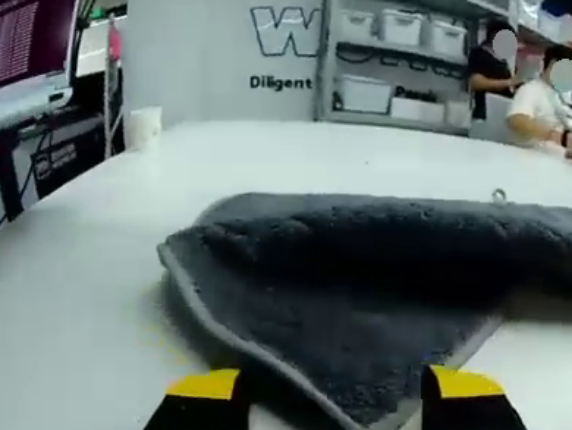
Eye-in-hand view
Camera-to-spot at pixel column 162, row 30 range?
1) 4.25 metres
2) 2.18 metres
2)

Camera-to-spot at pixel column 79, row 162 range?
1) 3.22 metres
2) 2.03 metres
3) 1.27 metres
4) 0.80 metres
2)

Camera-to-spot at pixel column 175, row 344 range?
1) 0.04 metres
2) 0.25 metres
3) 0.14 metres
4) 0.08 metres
3)

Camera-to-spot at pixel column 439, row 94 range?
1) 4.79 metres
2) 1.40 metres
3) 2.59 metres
3)

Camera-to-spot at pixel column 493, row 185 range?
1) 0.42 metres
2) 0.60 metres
1)

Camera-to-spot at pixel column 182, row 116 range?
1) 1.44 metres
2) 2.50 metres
2)

